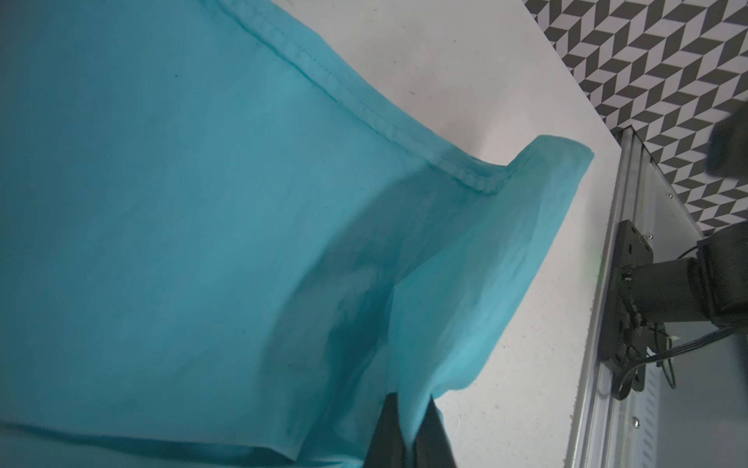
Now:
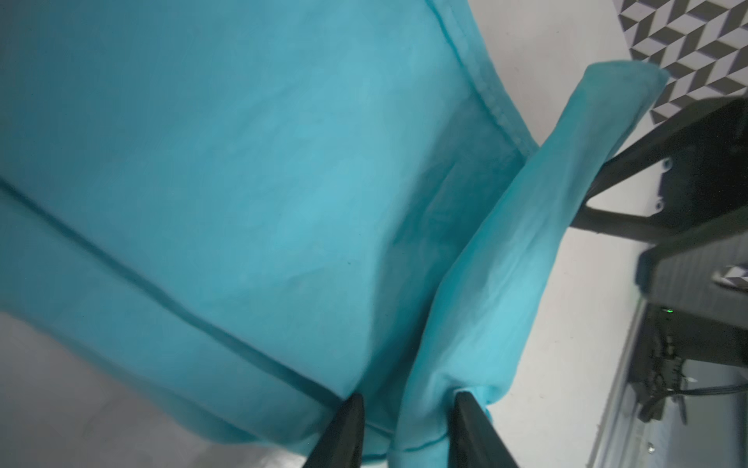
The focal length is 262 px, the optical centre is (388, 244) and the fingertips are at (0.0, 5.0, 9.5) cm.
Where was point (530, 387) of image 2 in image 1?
[484, 399]
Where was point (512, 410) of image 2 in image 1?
[466, 430]
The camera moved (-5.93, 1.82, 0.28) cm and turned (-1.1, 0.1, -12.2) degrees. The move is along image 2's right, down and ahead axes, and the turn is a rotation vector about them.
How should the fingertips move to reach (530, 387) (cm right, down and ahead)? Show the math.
Match in image 1: (484, 399)
Lens distortion: small
Corrected for the turn = (484, 399) rotated by (1.1, -0.1, 12.2) degrees = (448, 409)
Parallax in x = 448 - 530 = -82 px
Pixels from centre = 448 - 388 = 60 px
Depth = (focal length * move right - pixels from centre * move ahead) / parallax = (262 * (-5.93) - 60 * 0.28) / (-82) = (-1553.66 - 16.8) / (-82) = -1570.46 / (-82) = 19.2 cm
Right of the camera ~ 10.4 cm
Down from the camera ~ 9.8 cm
Offset = (right, down, depth) - fingertips = (10.4, 9.8, 19.2) - (0.0, 5.0, 9.5) = (10.4, 4.8, 9.7) cm
Between the fingers? no
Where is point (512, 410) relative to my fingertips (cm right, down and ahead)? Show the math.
Match in image 1: (466, 430)
Lens distortion: small
Corrected for the turn = (466, 430) rotated by (1.1, -0.1, 12.2) degrees = (424, 434)
Parallax in x = 424 - 512 = -88 px
Pixels from centre = 424 - 388 = 36 px
Depth = (focal length * move right - pixels from centre * move ahead) / parallax = (262 * (-5.93) - 36 * 0.28) / (-88) = (-1553.66 - 10.08) / (-88) = -1563.74 / (-88) = 17.8 cm
Right of the camera ~ 8.4 cm
Down from the camera ~ 10.6 cm
Offset = (right, down, depth) - fingertips = (8.4, 10.6, 17.8) - (0.0, 5.0, 9.5) = (8.4, 5.6, 8.3) cm
Between the fingers? no
